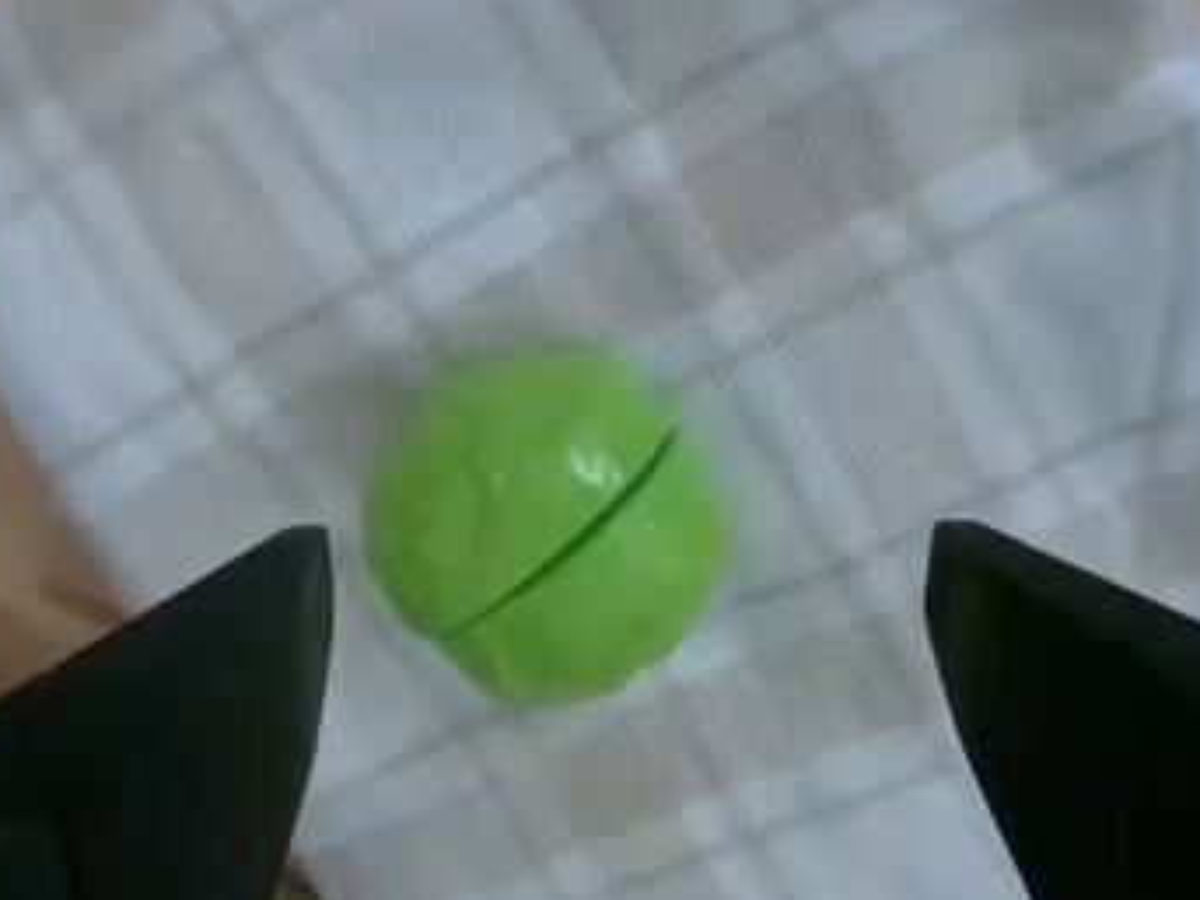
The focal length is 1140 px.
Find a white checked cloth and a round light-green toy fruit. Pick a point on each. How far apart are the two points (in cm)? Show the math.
White checked cloth: pixel (673, 54), depth ≈ 16.4 cm
Round light-green toy fruit: pixel (551, 548), depth ≈ 15.0 cm
Offset in the image plane ≈ 7.1 cm
Depth offset = 16.4 − 15.0 = 1.4 cm
Distance = √(offset in the image plane² + depth offset²) = √(7.1² + 1.4²) = 7.2 cm
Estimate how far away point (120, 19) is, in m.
0.167
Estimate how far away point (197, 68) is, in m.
0.168
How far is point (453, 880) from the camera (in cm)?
20.8
